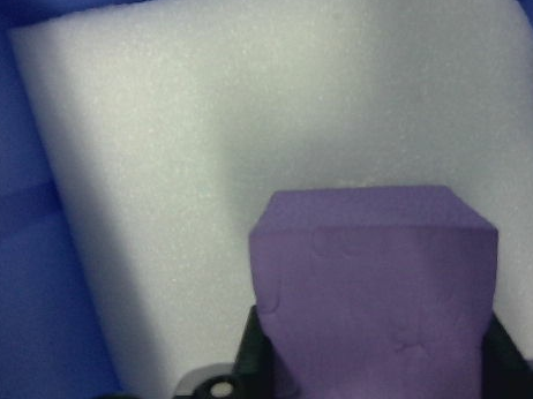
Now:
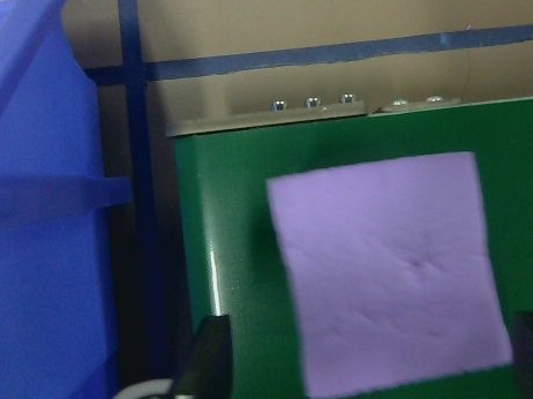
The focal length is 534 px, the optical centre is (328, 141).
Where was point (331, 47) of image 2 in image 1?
out of view
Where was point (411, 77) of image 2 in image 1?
out of view
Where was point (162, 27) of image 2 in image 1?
out of view
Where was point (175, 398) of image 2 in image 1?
on the gripper
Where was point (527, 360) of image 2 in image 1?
on the gripper
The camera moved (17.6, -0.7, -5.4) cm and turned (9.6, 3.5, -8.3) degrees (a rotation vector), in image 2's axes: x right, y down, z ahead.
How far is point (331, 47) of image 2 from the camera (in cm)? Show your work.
Match in image 1: out of view, so can't triangulate
Estimated depth: about 28.1 cm
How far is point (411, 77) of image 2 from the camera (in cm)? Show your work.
Match in image 1: out of view, so can't triangulate
Estimated depth: about 28.2 cm
